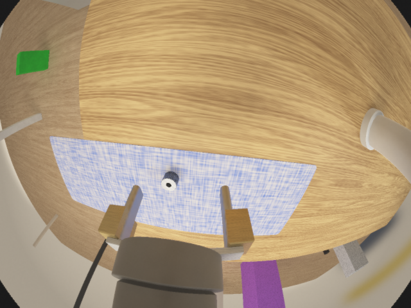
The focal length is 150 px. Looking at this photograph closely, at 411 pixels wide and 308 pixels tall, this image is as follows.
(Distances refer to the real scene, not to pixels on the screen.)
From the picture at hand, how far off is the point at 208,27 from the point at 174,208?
12.50 inches

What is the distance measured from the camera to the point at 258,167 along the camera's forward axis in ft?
0.77

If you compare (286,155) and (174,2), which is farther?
(286,155)

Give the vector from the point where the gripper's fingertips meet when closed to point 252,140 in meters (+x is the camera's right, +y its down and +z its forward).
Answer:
(0.099, -0.062, 0.058)

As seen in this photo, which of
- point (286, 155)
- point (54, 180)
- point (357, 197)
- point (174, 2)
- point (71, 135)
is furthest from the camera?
point (54, 180)

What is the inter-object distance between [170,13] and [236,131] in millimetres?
199

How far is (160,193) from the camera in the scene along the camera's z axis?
0.891ft

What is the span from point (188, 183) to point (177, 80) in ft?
0.55

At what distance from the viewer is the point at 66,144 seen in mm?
238

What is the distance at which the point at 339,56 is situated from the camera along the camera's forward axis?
137 millimetres

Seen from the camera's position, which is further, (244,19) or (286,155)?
(286,155)

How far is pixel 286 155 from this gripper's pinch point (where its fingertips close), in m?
0.18

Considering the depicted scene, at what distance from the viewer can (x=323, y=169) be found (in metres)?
0.23

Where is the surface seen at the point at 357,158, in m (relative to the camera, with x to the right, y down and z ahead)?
(0.344, 0.011, 0.215)

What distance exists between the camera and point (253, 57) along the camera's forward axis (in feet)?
0.54

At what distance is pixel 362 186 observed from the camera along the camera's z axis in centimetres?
24.8

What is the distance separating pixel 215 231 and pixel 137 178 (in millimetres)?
210

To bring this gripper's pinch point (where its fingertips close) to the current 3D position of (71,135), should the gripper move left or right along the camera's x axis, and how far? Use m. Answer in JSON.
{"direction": "left", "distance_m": 1.137}

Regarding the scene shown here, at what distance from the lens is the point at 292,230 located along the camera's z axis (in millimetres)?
319

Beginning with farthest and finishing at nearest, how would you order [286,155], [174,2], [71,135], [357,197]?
[71,135]
[357,197]
[286,155]
[174,2]

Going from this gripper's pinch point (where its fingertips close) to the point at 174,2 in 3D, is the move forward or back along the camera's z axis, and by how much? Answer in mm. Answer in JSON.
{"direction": "back", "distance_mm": 29}

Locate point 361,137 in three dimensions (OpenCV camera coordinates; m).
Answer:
(0.323, -0.034, 0.187)

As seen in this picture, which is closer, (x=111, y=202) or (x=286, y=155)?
(x=286, y=155)

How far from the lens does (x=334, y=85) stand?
16.2 cm

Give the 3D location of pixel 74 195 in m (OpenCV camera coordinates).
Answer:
(-0.395, 0.126, 0.316)

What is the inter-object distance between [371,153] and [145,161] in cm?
51.2

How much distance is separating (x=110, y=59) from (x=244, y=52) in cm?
19.8
